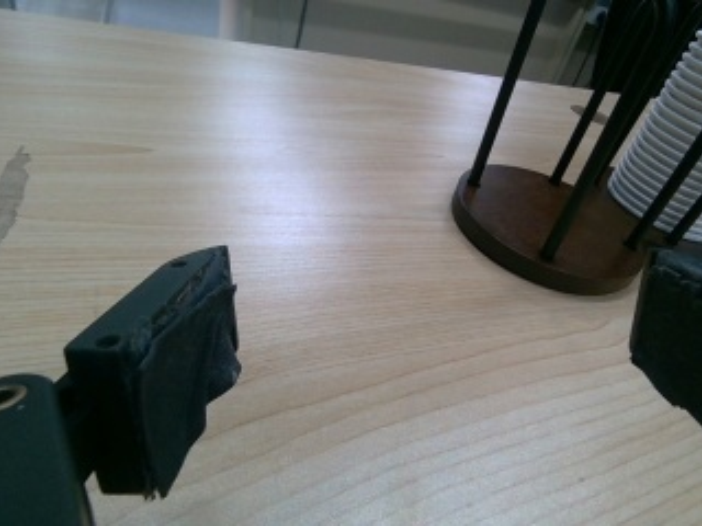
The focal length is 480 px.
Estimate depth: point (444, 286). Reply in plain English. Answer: About 8.2 inches from the camera.
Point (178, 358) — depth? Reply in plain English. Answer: Depth: 3.0 inches.
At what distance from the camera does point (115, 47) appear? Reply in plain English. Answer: Point (115, 47) sits about 13.3 inches away.
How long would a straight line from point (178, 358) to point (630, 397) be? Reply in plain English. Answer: Roughly 6.8 inches.
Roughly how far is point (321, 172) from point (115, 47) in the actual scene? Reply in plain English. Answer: Somewhere around 7.5 inches.
